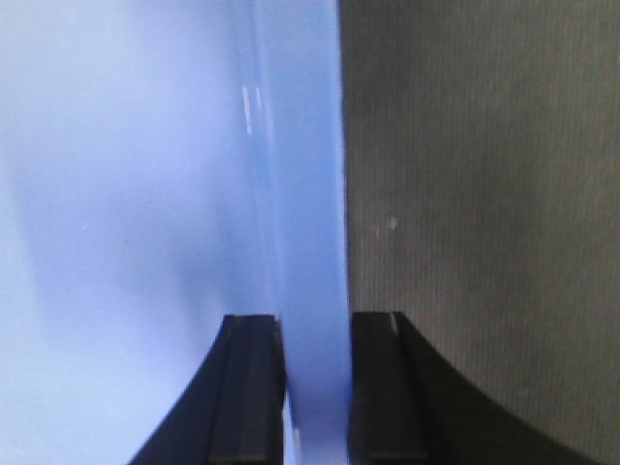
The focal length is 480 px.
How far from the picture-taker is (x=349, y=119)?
147 millimetres

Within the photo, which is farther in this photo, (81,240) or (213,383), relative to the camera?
(81,240)

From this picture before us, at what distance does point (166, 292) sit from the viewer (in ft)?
0.493

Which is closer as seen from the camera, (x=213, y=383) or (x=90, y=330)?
(x=213, y=383)

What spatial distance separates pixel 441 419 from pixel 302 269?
0.119 ft

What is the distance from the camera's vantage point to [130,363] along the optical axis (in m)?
0.154

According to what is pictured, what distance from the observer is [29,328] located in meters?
0.148

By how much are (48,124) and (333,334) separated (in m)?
0.104

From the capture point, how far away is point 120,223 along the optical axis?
14.4 cm

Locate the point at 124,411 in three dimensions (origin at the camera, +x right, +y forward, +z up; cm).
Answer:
(-6.2, 15.7, -6.5)

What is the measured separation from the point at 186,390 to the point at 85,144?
0.291 feet

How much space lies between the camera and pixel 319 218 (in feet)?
0.290

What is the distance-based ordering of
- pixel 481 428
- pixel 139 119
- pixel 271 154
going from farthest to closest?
pixel 139 119 > pixel 271 154 > pixel 481 428

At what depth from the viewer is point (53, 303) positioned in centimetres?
14.8

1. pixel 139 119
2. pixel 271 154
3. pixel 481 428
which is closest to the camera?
pixel 481 428

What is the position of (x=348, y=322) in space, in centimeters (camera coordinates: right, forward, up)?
(0.8, 9.4, -2.1)

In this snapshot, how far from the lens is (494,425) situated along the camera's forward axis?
68 mm

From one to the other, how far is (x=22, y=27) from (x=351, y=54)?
0.094 metres

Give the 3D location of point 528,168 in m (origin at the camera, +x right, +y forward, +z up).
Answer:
(0.088, 0.189, 0.020)

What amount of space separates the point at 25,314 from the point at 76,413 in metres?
0.037

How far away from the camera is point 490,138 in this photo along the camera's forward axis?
185 mm

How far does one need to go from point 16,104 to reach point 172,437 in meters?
0.111

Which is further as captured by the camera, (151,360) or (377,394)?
(151,360)
